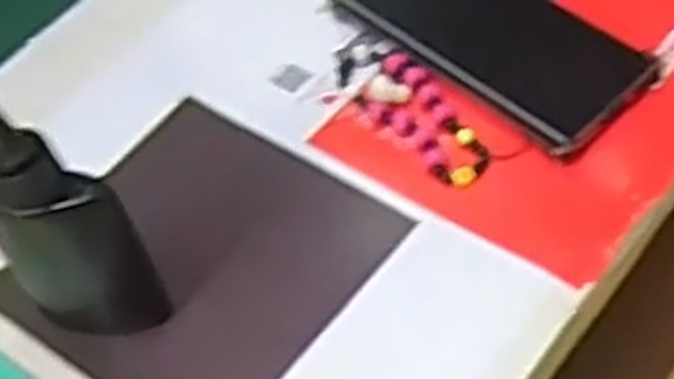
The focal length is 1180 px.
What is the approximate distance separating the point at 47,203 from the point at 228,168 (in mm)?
122

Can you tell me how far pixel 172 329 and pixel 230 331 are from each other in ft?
0.086

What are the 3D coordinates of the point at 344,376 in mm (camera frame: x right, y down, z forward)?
(3, 77, 496)

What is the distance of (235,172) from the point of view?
57.0 cm

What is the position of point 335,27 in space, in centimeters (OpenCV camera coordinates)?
(-0.1, -8.5, 62.4)

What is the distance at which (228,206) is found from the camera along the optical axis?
0.560 meters

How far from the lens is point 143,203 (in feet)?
1.860

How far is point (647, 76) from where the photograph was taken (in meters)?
0.562

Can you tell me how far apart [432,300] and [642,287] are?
6.65 inches

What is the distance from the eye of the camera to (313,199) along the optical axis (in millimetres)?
557

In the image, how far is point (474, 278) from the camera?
20.19 inches

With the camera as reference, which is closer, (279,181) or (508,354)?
(508,354)

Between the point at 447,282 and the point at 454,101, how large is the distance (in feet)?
0.333

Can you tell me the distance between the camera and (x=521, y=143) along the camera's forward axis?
552 millimetres

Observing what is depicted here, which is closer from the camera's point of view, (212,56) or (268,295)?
(268,295)

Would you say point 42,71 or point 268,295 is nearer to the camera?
point 268,295

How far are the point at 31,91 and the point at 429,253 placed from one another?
0.255m

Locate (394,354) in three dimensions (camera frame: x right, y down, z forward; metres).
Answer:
(0.025, 0.069, 0.498)

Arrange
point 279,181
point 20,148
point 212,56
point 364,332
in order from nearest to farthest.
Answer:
1. point 20,148
2. point 364,332
3. point 279,181
4. point 212,56

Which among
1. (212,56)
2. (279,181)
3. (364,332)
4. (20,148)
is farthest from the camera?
(212,56)

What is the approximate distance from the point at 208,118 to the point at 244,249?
0.080 meters

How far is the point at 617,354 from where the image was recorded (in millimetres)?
602

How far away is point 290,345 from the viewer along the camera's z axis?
1.684ft
